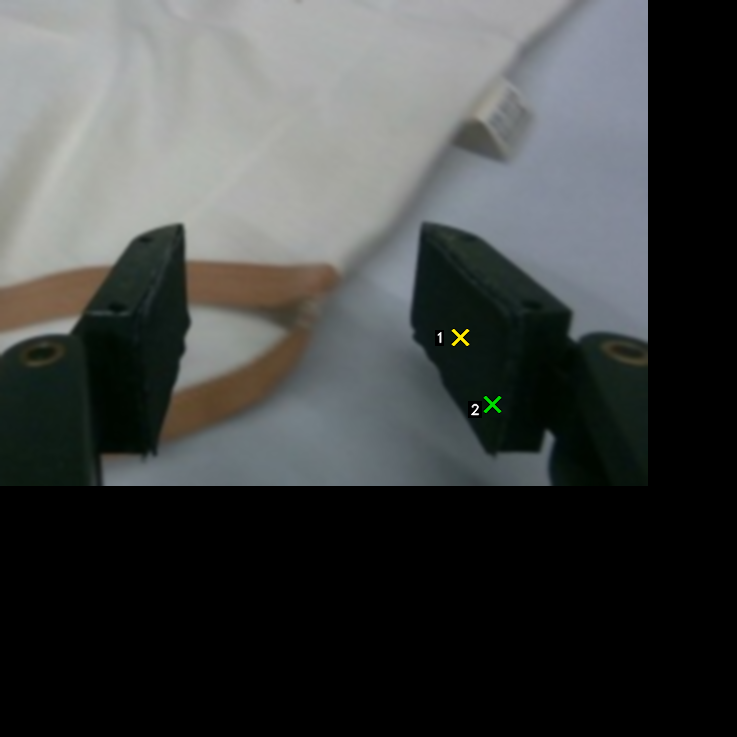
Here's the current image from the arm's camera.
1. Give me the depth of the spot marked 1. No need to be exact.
8 centimeters
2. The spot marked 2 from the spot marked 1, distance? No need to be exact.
1 centimeter
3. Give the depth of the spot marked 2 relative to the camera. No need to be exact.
8 centimeters
